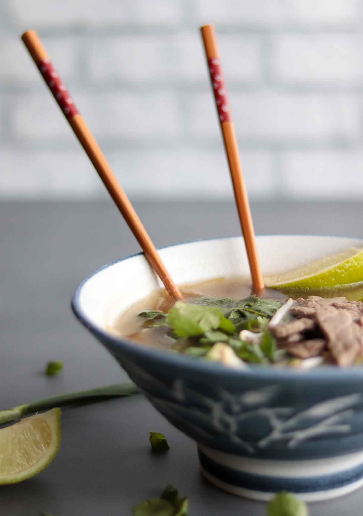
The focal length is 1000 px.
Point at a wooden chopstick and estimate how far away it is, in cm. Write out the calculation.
Position in the image: (98, 158)
Edges: (26, 32), (178, 299)
Size in the image = √((178 − 26)² + (299 − 32)²) = 307 px
True size ≈ 15.5 cm
Depth = focal length × true size / size in the image = 1000 × 15.5 / 307 = 50.5 cm
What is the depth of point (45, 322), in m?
0.701
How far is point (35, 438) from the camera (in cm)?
49.1
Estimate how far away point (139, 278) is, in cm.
53.6
